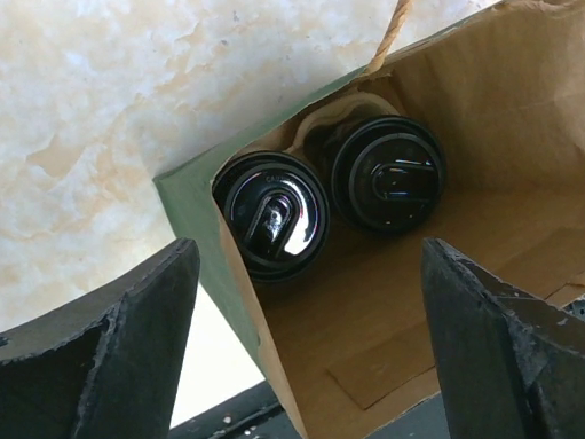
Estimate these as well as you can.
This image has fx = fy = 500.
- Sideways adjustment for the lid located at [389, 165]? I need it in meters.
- 0.057 metres right
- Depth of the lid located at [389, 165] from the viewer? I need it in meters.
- 0.346 metres
